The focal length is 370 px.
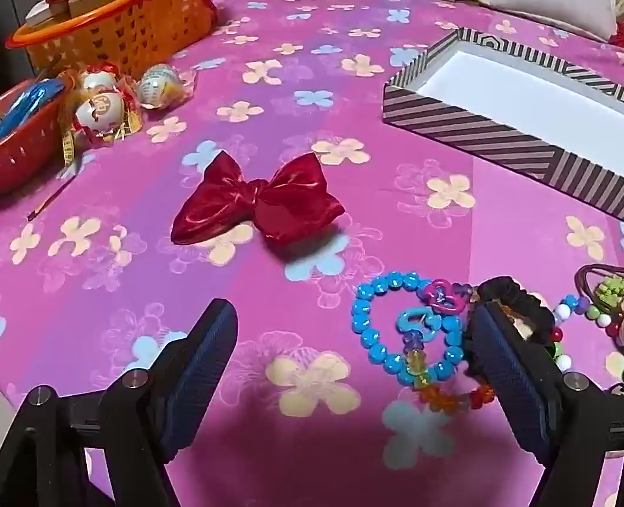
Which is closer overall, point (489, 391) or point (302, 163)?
point (489, 391)

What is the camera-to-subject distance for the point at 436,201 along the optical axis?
23.5cm

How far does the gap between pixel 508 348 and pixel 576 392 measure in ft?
0.08

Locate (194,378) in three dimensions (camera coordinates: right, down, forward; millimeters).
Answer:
(-30, 32, 87)

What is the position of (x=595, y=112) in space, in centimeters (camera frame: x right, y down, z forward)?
(32.3, -15.6, 30.3)

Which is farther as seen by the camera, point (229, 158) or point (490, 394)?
point (229, 158)

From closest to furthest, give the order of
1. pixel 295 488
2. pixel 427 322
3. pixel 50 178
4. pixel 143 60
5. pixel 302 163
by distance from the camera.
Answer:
pixel 295 488
pixel 427 322
pixel 302 163
pixel 50 178
pixel 143 60

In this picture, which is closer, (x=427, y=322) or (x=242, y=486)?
(x=242, y=486)

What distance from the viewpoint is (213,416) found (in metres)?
0.16

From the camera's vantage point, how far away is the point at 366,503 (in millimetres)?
131

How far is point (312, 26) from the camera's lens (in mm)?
467

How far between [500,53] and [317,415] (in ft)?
1.44

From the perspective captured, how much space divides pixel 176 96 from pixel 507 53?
0.39 metres

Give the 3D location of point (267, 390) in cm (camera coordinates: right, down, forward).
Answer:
(-2.3, 6.6, 16.7)

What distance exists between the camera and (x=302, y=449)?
0.487 feet

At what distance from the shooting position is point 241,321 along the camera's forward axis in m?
0.19

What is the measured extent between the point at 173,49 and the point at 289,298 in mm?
431

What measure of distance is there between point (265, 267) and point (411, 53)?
34.2 cm

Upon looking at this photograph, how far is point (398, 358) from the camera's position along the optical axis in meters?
0.17

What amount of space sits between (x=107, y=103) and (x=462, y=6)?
2.168 ft

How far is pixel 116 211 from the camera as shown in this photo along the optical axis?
9.80 inches

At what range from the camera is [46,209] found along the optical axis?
257mm

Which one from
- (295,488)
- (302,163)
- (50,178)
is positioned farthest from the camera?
(50,178)
